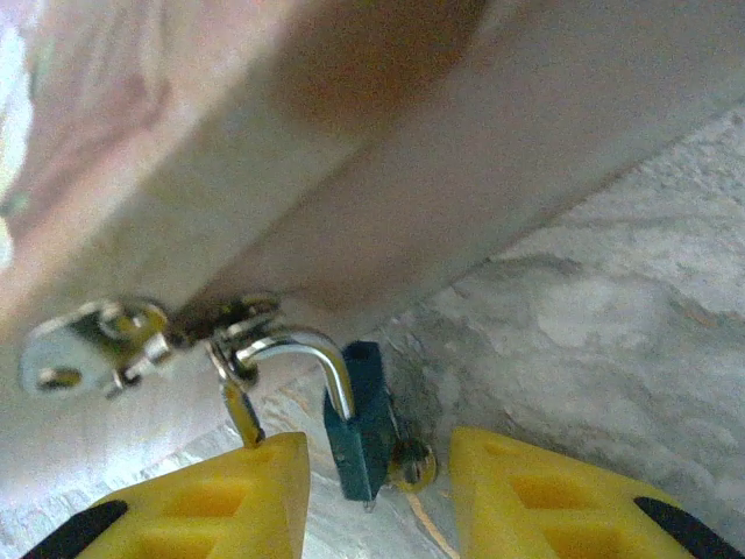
Operator: camera to the padlock @ [359, 425] distance pls
Use cm. Answer in JSON.
Robot: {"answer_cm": 9.0}
Operator: How far laterally do the gripper fingers have to travel to be aligned with the padlock @ [359, 425] in cm? Answer in JSON. Count right as positive.
Robot: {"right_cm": -0.4}
